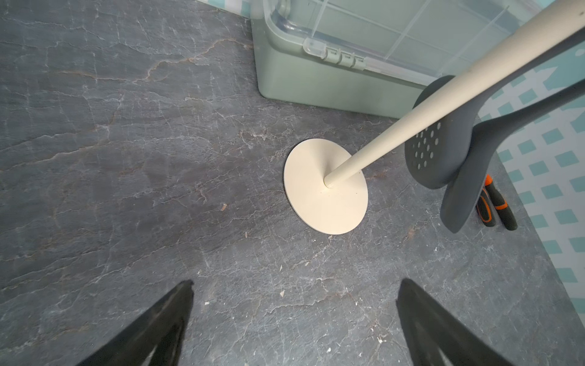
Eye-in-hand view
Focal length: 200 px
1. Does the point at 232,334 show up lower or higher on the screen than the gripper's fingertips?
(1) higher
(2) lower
2
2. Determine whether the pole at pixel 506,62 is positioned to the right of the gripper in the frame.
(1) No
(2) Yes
2
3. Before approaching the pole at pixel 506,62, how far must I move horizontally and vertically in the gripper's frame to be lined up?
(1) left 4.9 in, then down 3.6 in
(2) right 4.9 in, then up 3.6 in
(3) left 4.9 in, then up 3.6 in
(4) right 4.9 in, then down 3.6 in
2
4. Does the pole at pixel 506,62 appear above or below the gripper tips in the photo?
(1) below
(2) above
2
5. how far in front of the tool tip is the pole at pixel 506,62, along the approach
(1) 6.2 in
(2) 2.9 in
2
